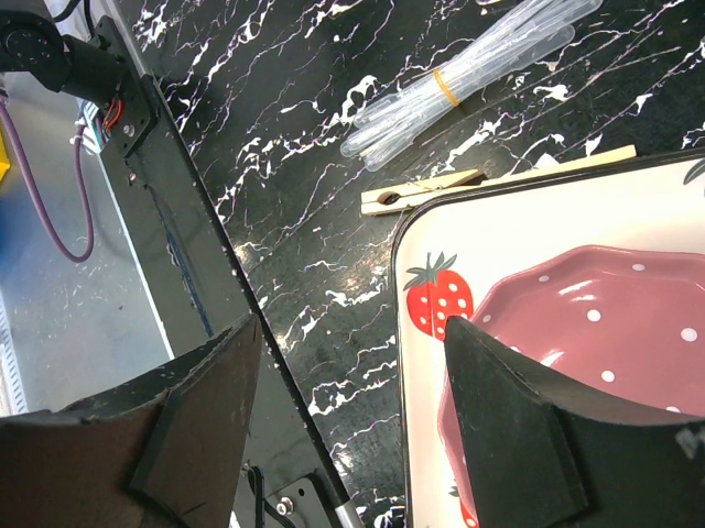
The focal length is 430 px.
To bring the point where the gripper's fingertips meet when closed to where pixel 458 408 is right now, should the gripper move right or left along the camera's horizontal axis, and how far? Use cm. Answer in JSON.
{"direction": "right", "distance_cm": 3.2}

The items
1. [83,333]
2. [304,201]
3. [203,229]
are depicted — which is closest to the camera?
[304,201]

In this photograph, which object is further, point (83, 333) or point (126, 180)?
point (83, 333)

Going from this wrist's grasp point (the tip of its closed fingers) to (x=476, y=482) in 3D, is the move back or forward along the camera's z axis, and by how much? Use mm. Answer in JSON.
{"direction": "back", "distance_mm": 38}

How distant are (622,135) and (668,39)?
0.185 ft

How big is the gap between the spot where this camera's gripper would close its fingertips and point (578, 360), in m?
0.164

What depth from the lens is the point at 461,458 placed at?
0.266 meters

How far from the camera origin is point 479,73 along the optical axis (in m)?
0.275

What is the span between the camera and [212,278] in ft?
1.405

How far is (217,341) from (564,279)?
204mm

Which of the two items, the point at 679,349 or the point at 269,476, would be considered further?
the point at 269,476

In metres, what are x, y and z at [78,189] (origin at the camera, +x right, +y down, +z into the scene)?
(-0.376, -0.107, 0.578)

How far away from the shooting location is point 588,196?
250 mm

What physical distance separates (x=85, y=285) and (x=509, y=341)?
20.92 inches

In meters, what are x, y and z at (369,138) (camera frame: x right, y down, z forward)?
(0.009, -0.095, 0.312)

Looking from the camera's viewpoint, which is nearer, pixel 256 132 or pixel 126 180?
pixel 256 132

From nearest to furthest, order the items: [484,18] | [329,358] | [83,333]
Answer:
[484,18] < [329,358] < [83,333]

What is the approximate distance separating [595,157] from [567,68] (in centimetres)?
6.6

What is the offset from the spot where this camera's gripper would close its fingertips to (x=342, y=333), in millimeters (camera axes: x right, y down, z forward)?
(-10, 33, 198)

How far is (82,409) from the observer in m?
0.073

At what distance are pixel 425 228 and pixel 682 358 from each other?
0.162 m

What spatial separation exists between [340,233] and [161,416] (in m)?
0.285

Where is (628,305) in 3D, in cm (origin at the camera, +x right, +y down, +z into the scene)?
(14.8, 2.0, 23.3)

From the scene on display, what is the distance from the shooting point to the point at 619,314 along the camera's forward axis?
23.6cm

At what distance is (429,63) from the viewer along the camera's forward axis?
32.0 cm

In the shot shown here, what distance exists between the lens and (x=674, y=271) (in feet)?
0.718

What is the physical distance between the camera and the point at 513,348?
0.863 feet
